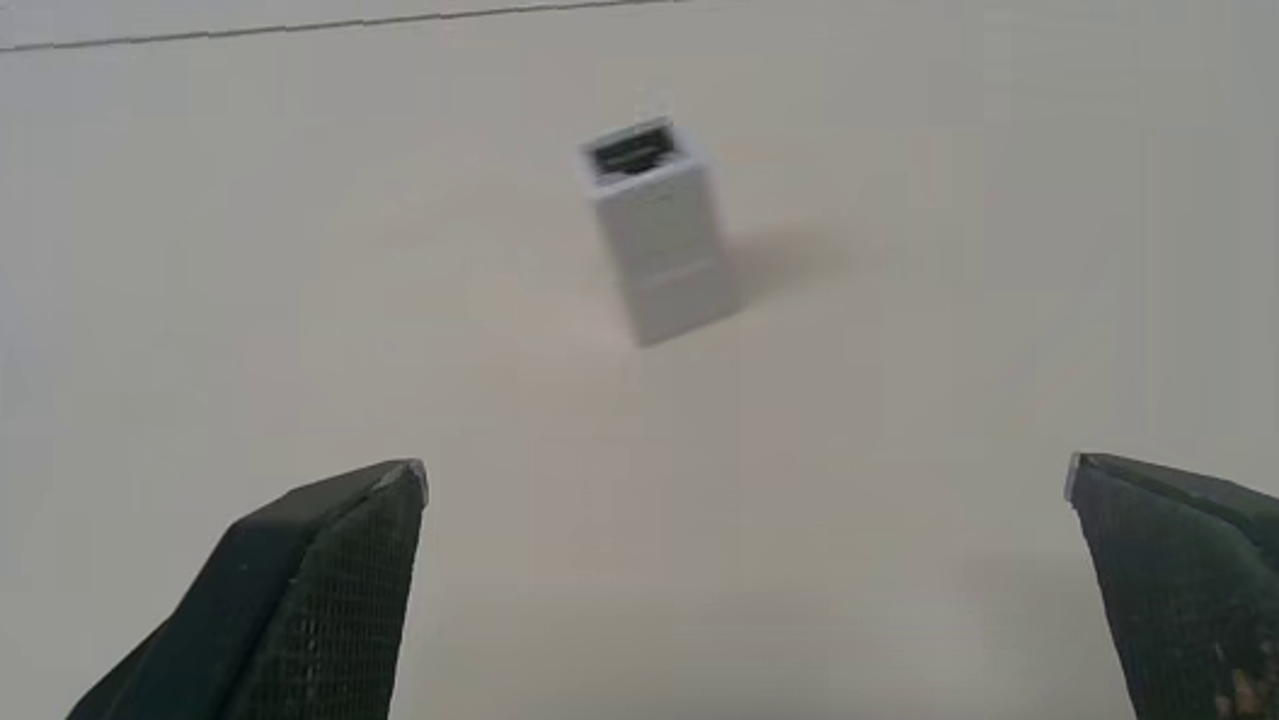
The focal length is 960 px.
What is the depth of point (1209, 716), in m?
0.075
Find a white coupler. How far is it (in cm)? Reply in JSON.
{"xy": [657, 229], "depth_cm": 15.1}
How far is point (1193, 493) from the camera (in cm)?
8.0
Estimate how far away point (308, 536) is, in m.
0.074
